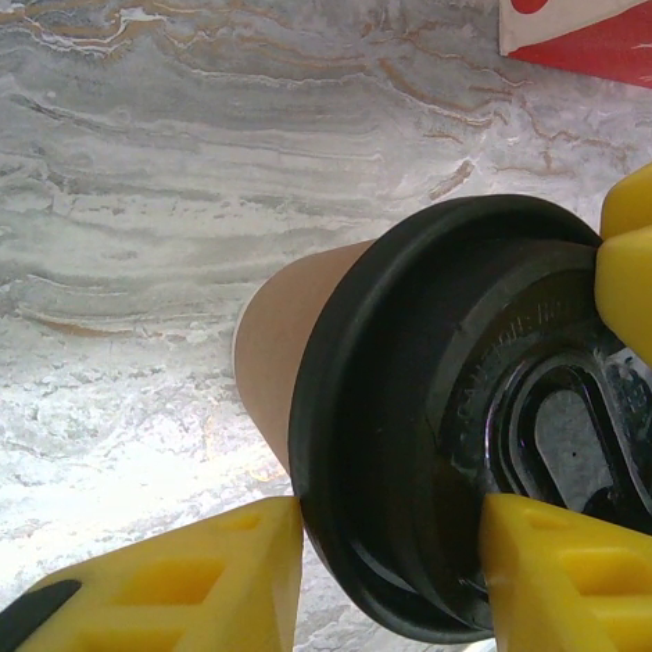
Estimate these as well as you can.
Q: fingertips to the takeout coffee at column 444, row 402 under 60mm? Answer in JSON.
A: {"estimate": true}
